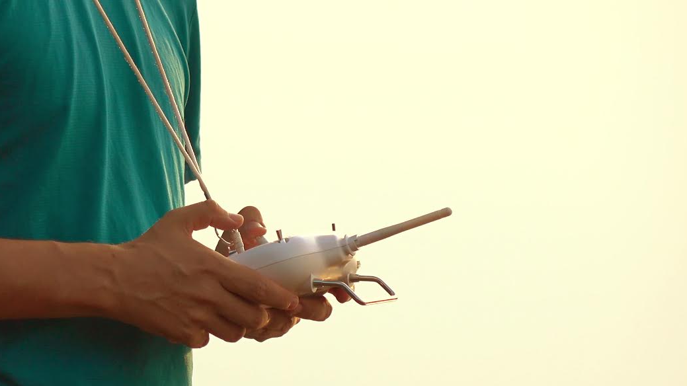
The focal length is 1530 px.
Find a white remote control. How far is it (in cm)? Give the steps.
Pixel: (323, 260)
Endpoints: (231, 260), (448, 214)
Size in pixels = √((448 − 231)² + (260 − 214)²) = 222 px
Real size ≈ 17.3 cm
Depth = focal length × real size ÷ size in pixels = 1530 × 17.3 ÷ 222 = 119.2 cm
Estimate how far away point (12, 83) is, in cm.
117.5
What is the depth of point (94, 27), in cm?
126.4
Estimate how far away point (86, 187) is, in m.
1.224
